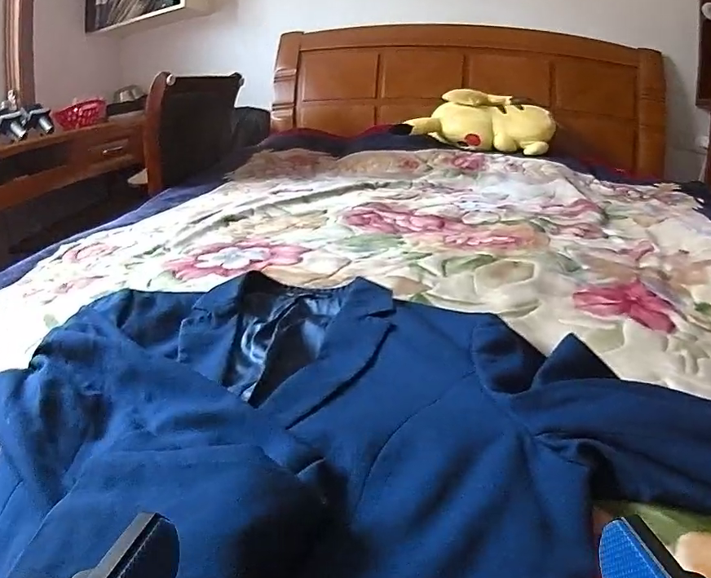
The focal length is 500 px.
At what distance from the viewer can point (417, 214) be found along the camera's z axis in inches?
37.23

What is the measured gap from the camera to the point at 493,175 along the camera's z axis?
1308 mm

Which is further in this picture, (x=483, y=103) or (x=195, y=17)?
(x=195, y=17)

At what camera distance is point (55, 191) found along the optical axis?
4.759 feet

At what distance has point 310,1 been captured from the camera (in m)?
1.75

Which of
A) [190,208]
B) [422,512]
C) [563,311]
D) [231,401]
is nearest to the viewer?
[422,512]

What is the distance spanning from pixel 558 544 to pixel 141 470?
0.21 meters

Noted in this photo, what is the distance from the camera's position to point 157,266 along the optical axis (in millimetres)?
677

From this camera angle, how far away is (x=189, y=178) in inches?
52.95

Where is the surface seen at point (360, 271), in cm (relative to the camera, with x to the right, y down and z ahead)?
(0.6, -2.1, 62.4)

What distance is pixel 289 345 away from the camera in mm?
423

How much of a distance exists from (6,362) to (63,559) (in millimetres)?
358

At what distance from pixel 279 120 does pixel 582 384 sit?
1730 mm

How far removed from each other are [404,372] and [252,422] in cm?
11.7

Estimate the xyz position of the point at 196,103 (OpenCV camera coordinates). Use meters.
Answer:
(-0.452, -0.540, 1.324)

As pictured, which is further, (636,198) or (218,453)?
(636,198)

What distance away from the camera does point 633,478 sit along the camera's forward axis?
235mm

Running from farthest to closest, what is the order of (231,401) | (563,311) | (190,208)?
1. (190,208)
2. (563,311)
3. (231,401)

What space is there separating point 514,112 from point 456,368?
51.62 inches

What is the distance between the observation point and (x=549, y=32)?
1.51m

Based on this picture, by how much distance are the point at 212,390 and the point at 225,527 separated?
16.4cm

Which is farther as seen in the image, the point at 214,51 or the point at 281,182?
the point at 214,51

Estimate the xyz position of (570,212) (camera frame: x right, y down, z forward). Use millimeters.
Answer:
(439, -171, 976)
